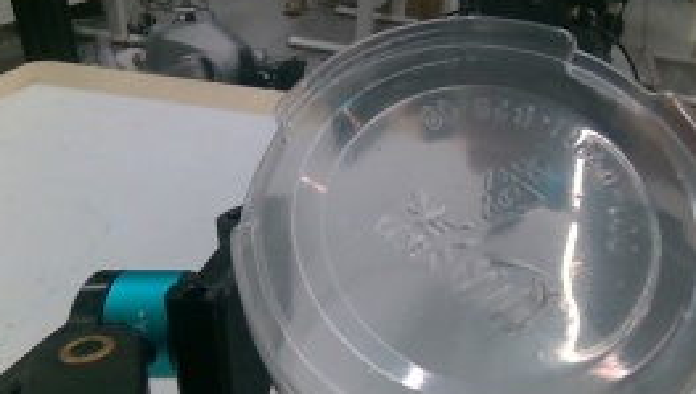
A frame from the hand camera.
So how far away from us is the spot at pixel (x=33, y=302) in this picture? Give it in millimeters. Roughly 323 millimeters from the viewpoint.
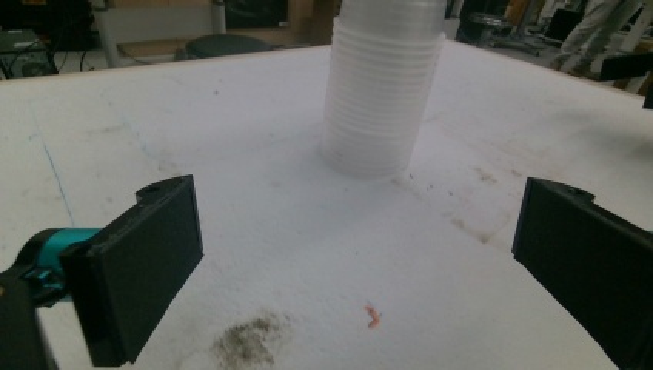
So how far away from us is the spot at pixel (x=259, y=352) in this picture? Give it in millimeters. Roughly 132 millimeters from the viewpoint.
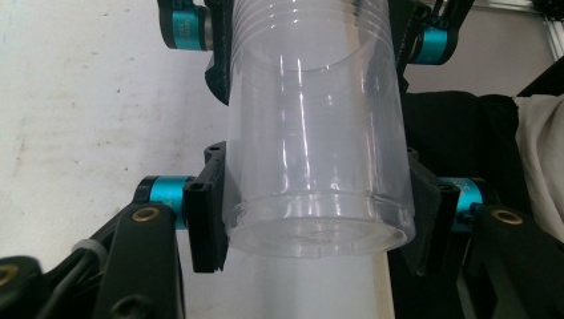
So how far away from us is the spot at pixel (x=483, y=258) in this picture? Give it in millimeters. Roughly 66 millimeters from the viewpoint.
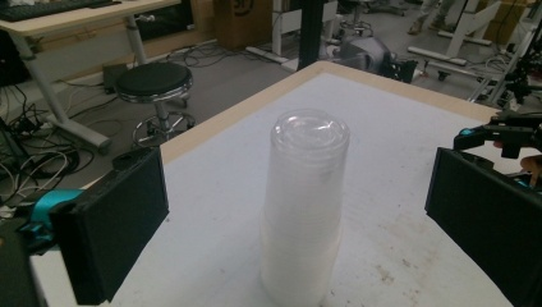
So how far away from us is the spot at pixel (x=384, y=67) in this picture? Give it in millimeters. Roughly 1889 millimeters from the viewpoint.
